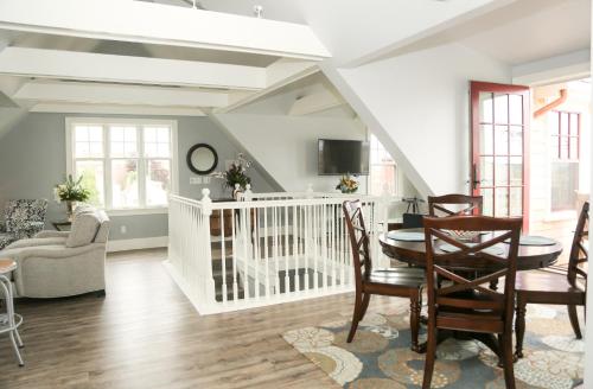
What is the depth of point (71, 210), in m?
6.266
